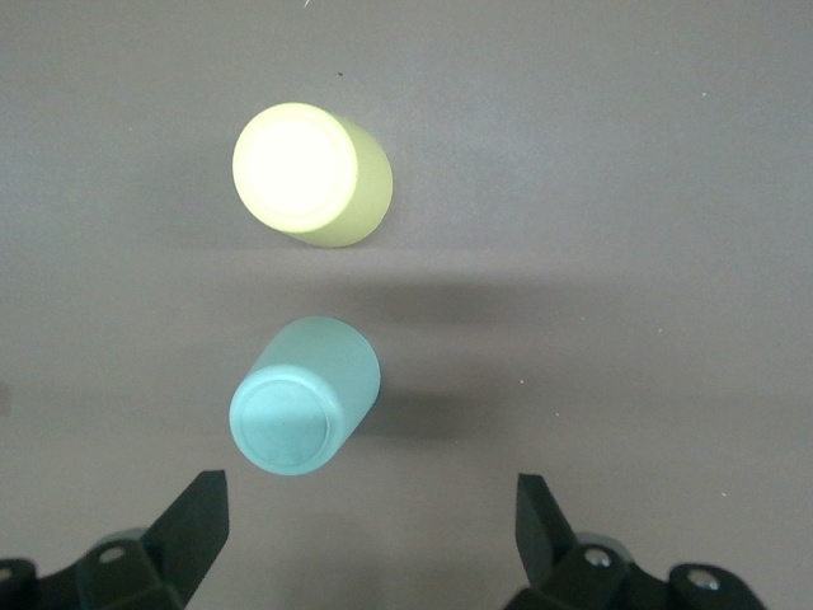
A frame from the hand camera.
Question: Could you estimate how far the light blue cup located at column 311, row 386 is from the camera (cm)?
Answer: Roughly 22.9 cm.

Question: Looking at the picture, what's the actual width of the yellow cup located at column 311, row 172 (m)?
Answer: That'd be about 0.056 m.

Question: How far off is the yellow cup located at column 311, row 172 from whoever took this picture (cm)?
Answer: I'd say 21.5 cm.

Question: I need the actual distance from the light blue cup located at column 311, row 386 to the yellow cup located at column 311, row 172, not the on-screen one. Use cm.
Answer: 9.7 cm

